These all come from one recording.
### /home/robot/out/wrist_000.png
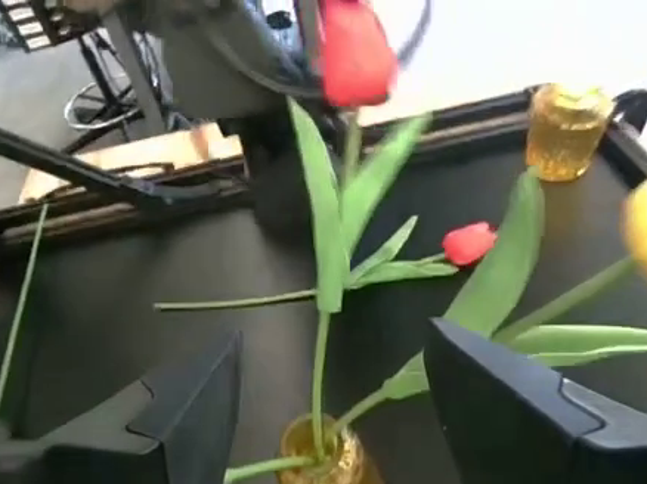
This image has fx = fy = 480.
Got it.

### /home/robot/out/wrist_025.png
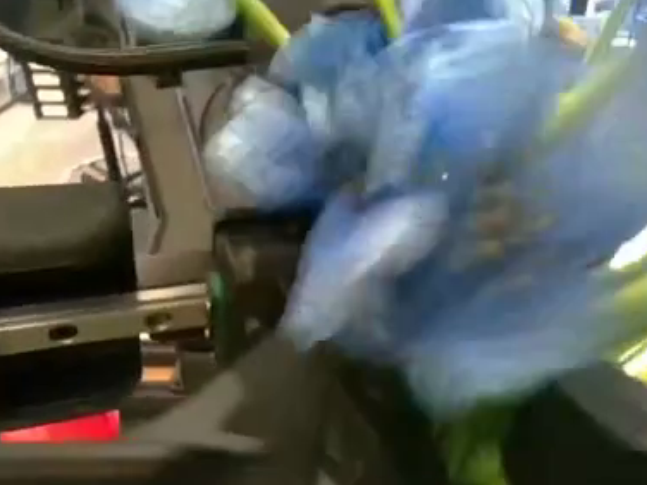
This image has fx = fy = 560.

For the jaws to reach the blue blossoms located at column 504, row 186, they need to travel 1.0 centimetres to the right, 3.3 centimetres up and 1.6 centimetres back.
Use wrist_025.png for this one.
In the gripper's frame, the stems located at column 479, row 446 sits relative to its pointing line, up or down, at 1.2 centimetres down.
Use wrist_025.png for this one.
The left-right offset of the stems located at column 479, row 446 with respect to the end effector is 0.9 centimetres to the right.
